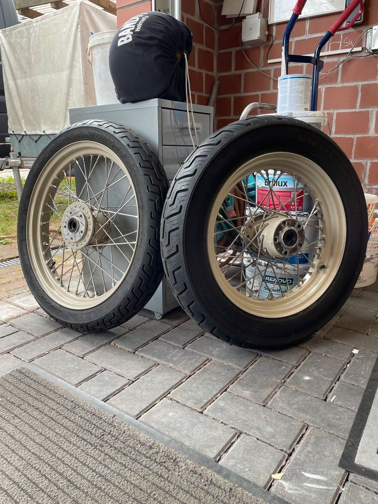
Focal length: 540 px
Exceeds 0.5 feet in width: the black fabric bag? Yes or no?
Yes.
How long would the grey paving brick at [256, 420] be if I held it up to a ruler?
About 0.7 feet.
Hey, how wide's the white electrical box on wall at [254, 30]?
About 0.3 feet.
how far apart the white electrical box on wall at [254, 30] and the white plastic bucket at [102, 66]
About 2.3 feet.
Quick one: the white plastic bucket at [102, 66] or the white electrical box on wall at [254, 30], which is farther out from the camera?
The white electrical box on wall.
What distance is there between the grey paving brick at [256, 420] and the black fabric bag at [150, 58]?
About 3.4 feet.
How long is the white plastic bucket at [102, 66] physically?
About 0.8 feet.
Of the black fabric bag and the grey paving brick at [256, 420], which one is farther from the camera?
The black fabric bag.
